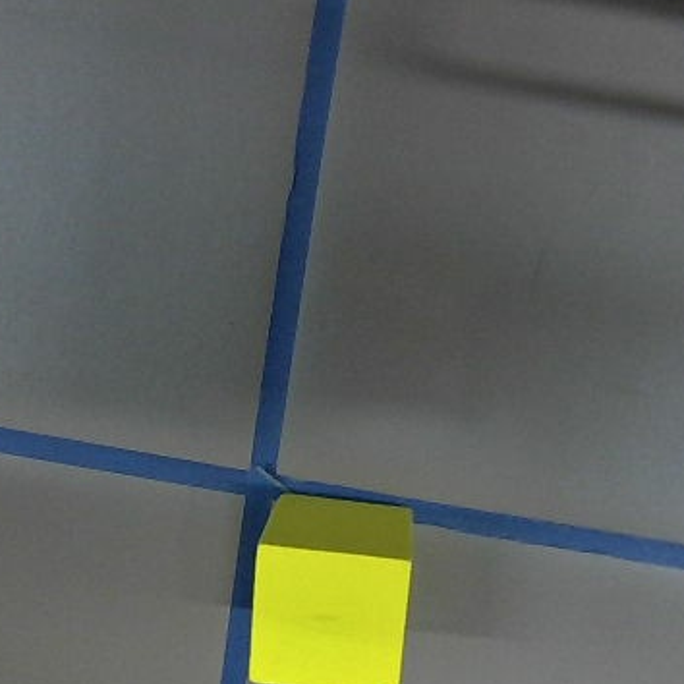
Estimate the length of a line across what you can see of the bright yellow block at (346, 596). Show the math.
True size ≈ 5.1 cm
Edges: (254, 587), (408, 603)
Apparent size = √((408 - 254)² + (603 - 587)²) = 155 px
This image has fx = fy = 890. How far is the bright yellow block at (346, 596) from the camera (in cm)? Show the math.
Distance = focal length · true size / apparent size = 890 · 5.1 / 155 = 29.3 cm
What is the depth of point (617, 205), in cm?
29.4
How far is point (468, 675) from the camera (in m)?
0.335
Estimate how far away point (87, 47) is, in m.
0.292
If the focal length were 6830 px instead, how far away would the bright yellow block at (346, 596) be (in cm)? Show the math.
Distance = focal length · true size / apparent size = 6830 · 5.1 / 155 = 224.7 cm
